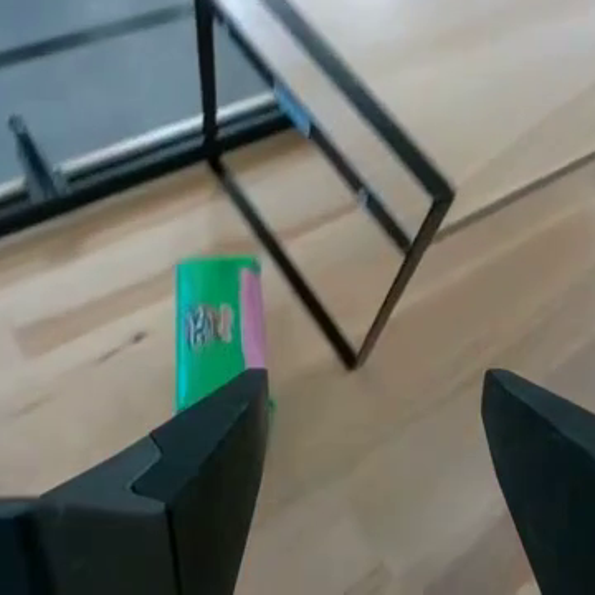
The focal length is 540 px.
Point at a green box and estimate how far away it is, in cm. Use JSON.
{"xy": [217, 333], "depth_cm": 21.8}
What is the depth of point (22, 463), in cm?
30.2
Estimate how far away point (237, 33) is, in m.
0.282
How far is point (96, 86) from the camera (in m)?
1.592
